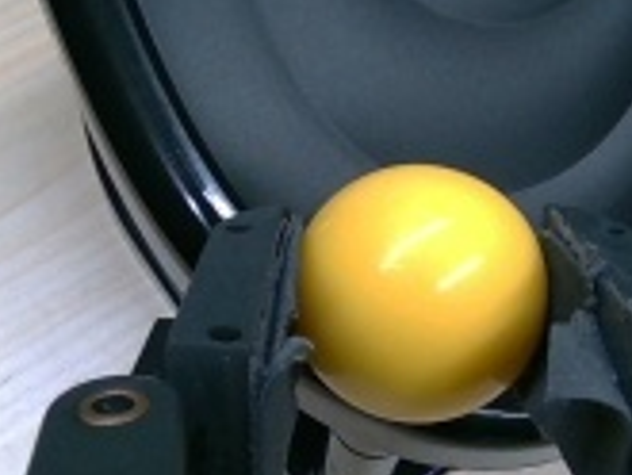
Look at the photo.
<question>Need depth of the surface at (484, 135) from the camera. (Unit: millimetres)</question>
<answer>154 mm</answer>
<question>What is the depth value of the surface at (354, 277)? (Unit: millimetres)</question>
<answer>93 mm</answer>
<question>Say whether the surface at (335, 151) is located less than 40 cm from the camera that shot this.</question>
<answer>yes</answer>
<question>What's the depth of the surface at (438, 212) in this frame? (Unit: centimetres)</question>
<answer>9 cm</answer>
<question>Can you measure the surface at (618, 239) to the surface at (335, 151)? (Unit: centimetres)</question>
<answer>6 cm</answer>
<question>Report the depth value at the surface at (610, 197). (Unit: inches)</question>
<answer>6 in</answer>
